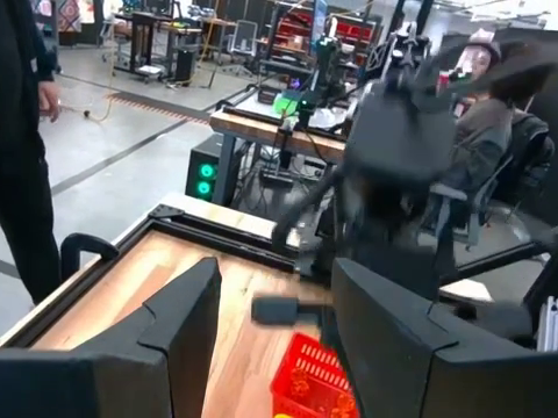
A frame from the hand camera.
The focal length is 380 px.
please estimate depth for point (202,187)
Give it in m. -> Around 2.392 meters
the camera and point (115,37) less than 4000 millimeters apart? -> No
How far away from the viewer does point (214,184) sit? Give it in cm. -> Around 231.7 centimeters
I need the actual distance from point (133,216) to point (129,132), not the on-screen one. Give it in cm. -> Around 175.6 centimeters
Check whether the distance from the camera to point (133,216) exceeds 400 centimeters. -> No
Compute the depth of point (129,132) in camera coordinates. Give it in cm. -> Around 385.2 centimeters
